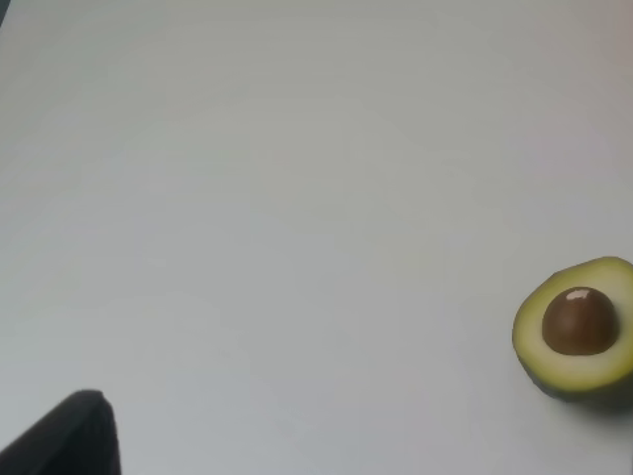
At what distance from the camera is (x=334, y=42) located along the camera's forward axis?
0.58 meters

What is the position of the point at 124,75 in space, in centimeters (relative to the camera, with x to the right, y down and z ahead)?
(-13.9, -11.8, 58.3)

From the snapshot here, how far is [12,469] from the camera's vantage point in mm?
88

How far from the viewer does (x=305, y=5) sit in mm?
612

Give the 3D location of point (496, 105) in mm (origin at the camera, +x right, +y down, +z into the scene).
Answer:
(119, -87, 524)

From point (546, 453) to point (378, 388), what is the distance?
85 millimetres

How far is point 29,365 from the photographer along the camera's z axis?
43.6 centimetres

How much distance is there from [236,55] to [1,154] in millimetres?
175

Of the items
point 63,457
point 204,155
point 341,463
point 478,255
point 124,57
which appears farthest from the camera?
point 124,57

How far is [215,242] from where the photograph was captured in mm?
476

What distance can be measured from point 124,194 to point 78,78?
0.426 ft

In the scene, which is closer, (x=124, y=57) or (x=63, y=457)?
(x=63, y=457)

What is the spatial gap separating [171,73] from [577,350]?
0.35 metres

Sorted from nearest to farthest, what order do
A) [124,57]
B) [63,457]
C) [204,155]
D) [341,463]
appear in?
[63,457]
[341,463]
[204,155]
[124,57]

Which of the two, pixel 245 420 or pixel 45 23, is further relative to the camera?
pixel 45 23

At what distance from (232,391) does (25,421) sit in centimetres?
10.5

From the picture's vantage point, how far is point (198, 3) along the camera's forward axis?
630mm

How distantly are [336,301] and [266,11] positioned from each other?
27.7 centimetres

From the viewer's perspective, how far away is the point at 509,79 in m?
0.54

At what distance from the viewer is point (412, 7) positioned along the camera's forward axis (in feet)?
1.96

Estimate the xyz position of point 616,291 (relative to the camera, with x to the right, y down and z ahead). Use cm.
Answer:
(14.4, 2.6, 38.4)

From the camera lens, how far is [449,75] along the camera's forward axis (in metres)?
0.55

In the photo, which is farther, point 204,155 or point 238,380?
point 204,155
